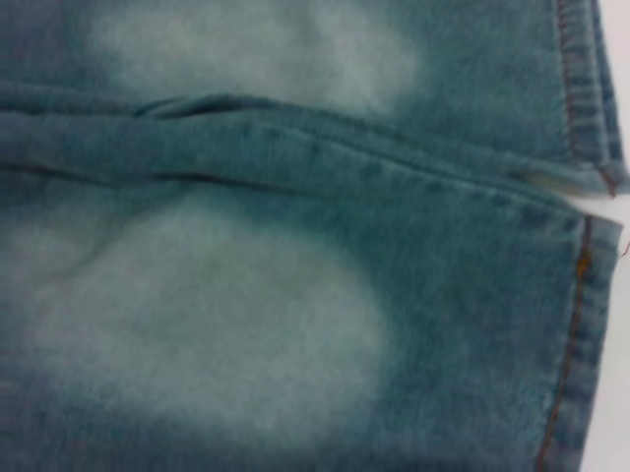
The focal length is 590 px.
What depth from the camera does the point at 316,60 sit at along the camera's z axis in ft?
1.007

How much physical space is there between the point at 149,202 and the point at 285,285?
0.076 m

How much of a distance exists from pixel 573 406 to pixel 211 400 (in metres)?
0.145

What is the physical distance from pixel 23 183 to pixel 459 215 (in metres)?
0.203

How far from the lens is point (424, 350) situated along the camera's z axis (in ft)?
0.814

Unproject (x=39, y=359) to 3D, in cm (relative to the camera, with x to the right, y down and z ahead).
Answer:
(-11.6, 5.0, 24.8)

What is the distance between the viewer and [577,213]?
0.270 m

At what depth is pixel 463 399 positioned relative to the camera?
0.788 ft

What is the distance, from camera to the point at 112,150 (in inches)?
10.90

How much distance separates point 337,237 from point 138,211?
0.092m

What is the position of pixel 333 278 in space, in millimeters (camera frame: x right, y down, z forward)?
(5, 18, 262)

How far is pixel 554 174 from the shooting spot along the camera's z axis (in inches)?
10.74

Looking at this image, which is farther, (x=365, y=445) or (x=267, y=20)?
(x=267, y=20)

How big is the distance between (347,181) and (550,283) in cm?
9.9

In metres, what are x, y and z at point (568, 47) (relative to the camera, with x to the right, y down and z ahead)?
(0.124, -0.096, 0.303)

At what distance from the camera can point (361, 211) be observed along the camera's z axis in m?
0.274

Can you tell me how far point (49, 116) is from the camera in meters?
0.287

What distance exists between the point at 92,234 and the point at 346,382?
13.2cm

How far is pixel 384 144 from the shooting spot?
27.3cm
